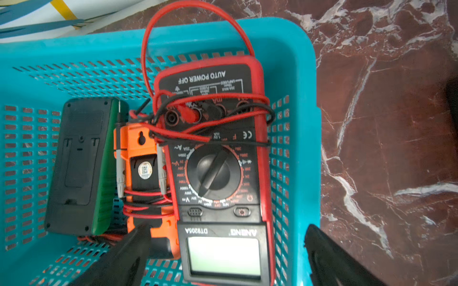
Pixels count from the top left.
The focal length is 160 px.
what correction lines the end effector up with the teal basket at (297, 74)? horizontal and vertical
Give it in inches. 2.0 inches right, 3.0 inches up
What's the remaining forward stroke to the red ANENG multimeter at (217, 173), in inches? Roughly 1.6 inches
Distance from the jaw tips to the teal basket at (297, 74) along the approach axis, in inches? Roughly 2.4 inches
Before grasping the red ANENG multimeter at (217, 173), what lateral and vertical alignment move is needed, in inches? 0.3 inches left, 0.3 inches up
